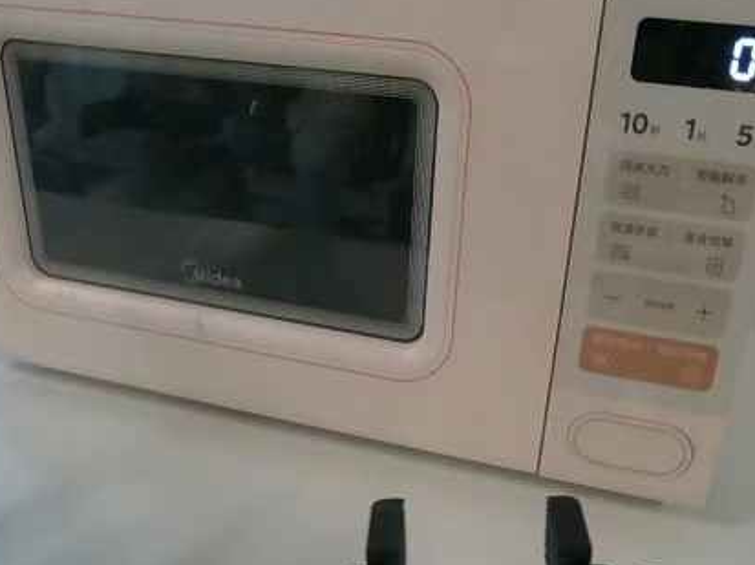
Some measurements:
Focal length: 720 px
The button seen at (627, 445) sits 33.8 cm from the camera.
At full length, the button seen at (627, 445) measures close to 5.8 cm.
